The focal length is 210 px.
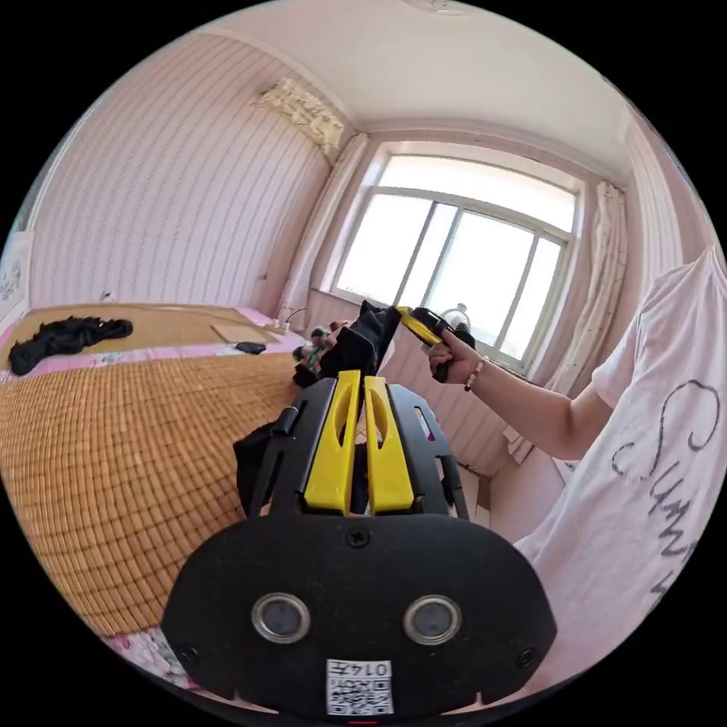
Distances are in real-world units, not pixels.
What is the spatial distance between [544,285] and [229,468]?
258.3cm

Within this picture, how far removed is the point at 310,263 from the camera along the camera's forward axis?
7.484 feet

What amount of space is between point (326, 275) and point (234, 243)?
1099 mm

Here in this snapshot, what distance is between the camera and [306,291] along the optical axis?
241.9 centimetres

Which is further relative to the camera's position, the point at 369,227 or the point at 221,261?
the point at 369,227

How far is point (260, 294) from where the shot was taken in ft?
7.337

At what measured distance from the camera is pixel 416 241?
2043mm

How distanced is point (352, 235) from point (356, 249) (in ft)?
0.641

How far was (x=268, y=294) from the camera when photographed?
232.4cm

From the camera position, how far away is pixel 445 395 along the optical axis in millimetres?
1926

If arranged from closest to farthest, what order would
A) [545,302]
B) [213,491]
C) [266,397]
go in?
1. [213,491]
2. [266,397]
3. [545,302]

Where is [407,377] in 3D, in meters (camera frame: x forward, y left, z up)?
(2.040, -0.391, -0.060)

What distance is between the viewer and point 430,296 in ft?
6.855

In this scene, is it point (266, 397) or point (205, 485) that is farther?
point (266, 397)

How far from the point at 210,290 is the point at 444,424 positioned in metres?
2.707

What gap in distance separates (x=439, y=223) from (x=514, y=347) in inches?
59.76

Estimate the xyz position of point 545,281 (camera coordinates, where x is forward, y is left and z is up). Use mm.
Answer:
(1517, -1731, 868)

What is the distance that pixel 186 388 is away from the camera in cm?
67.1

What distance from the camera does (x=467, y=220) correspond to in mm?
1766

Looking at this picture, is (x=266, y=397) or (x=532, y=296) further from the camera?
(x=532, y=296)

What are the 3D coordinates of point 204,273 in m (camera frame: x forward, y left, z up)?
(1.592, 1.577, 0.956)

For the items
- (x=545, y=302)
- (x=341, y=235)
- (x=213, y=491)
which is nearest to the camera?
(x=213, y=491)

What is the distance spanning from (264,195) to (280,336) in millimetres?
1587
